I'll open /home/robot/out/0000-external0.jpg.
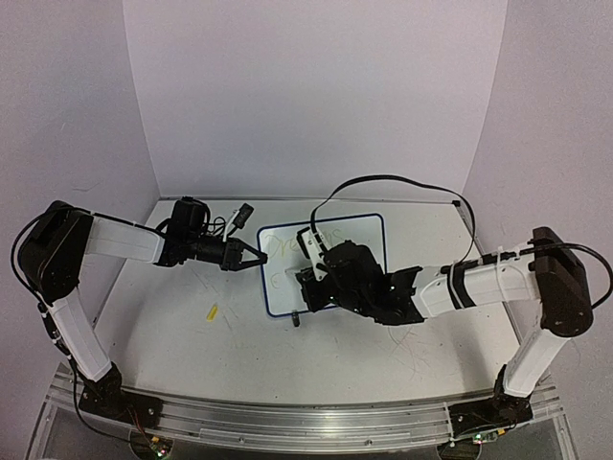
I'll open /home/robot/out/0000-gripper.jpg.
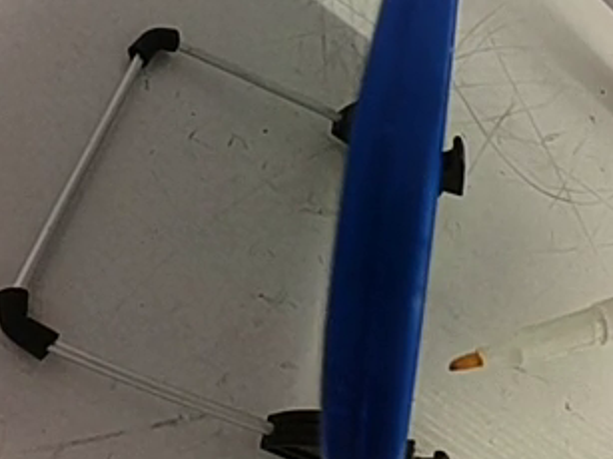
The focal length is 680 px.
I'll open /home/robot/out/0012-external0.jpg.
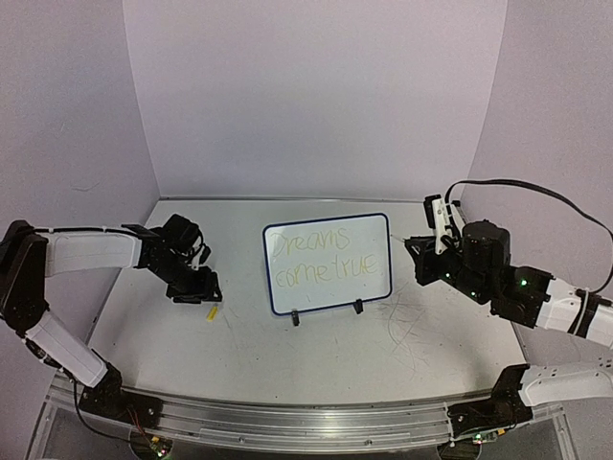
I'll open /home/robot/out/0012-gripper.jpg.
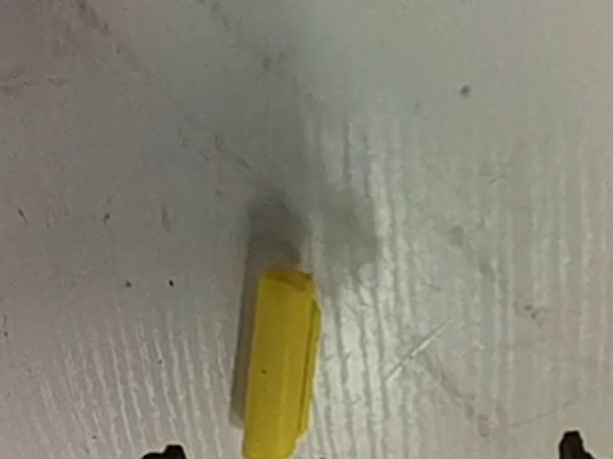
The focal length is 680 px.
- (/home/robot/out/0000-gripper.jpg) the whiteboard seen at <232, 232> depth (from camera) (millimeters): 277
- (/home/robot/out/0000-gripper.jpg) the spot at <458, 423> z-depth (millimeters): 288
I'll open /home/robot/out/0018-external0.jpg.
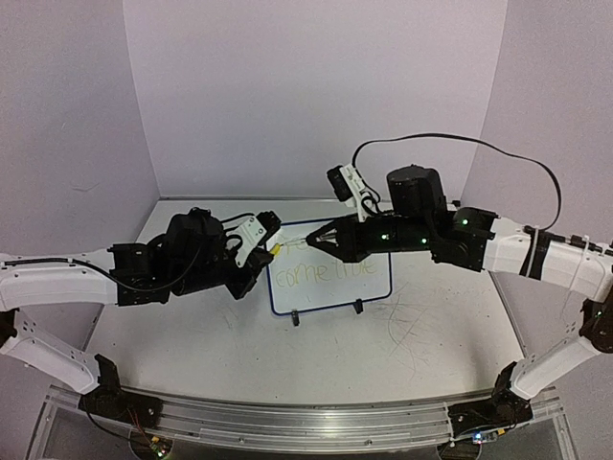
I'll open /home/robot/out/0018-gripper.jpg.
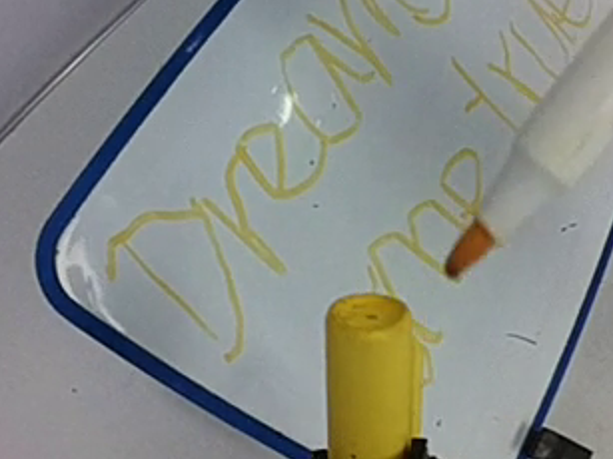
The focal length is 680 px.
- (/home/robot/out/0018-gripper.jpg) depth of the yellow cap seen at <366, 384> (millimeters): 84
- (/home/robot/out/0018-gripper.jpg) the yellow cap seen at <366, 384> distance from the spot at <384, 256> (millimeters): 166
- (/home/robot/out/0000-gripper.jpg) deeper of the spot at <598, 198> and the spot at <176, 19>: spot at <598, 198>
